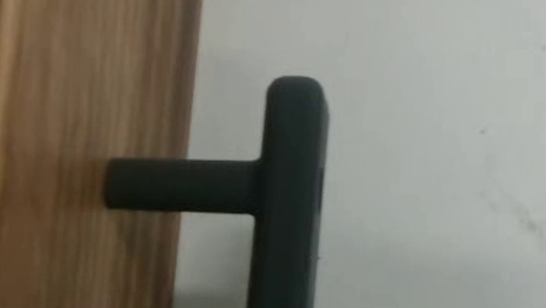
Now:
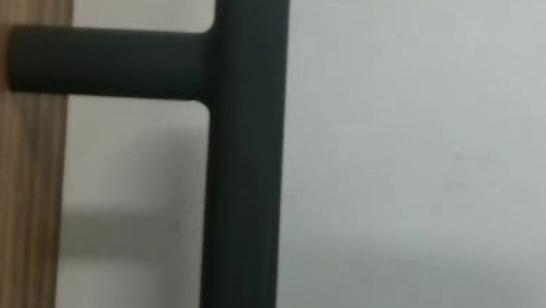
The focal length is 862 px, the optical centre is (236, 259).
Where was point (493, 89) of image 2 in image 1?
out of view
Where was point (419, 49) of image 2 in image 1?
out of view
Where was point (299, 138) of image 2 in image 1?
out of view
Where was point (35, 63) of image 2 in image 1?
moved
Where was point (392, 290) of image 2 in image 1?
out of view
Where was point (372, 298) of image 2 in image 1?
out of view
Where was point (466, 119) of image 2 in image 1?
out of view
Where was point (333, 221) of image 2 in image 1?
out of view
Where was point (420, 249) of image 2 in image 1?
out of view
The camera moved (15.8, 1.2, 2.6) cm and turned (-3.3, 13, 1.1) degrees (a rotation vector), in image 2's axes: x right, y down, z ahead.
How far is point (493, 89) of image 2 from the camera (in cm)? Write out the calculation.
Match in image 1: out of view, so can't triangulate
Estimated depth ≈ 24.3 cm
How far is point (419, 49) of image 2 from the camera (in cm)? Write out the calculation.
Match in image 1: out of view, so can't triangulate
Estimated depth ≈ 24.5 cm
